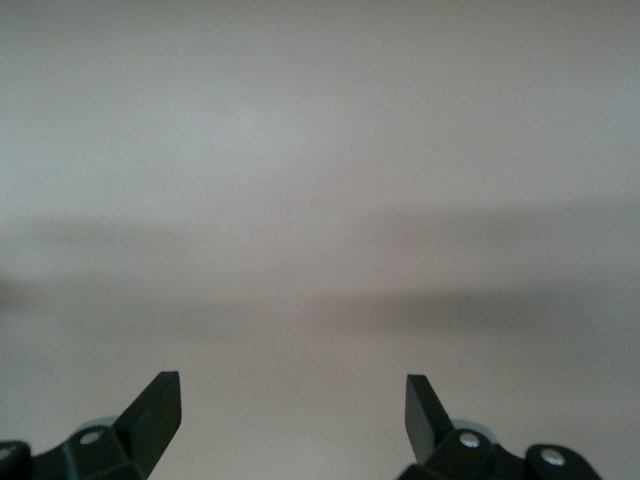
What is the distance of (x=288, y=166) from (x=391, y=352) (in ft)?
0.668

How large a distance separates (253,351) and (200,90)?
25.9 cm

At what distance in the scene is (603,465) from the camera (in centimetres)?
36.5

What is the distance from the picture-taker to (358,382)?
15.24 inches

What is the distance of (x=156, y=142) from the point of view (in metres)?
0.371

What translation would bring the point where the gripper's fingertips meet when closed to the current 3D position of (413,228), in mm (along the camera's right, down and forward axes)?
(93, -72, 187)

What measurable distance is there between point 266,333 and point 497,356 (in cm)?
22.4

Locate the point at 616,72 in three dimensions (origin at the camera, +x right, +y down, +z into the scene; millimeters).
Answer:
(233, -134, 304)

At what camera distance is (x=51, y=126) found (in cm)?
38.5

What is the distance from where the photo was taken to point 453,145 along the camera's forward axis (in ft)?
1.089

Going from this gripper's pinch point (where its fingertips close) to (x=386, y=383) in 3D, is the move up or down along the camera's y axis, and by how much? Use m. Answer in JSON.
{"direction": "down", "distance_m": 0.081}

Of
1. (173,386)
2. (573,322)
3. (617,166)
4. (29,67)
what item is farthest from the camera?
(29,67)

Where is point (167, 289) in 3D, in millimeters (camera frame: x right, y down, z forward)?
(-160, 50, 399)

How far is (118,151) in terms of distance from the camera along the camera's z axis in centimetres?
37.9

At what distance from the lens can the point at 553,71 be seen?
310mm

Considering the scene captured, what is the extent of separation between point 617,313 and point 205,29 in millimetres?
445

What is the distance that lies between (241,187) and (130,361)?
233 mm

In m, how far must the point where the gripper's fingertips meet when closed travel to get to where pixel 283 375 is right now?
0.248

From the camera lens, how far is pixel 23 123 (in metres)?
0.389

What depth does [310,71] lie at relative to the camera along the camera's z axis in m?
0.338

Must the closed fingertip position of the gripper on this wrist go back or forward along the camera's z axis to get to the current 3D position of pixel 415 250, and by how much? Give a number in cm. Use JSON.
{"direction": "forward", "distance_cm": 19.0}

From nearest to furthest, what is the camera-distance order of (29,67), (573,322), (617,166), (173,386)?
(173,386) → (617,166) → (573,322) → (29,67)

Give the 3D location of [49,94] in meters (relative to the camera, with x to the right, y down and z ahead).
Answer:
(-0.270, -0.145, 0.379)

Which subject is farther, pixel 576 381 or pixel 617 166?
pixel 576 381

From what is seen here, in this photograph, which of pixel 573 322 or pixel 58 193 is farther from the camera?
pixel 58 193

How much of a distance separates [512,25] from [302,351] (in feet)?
1.125

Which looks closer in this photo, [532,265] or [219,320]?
[532,265]
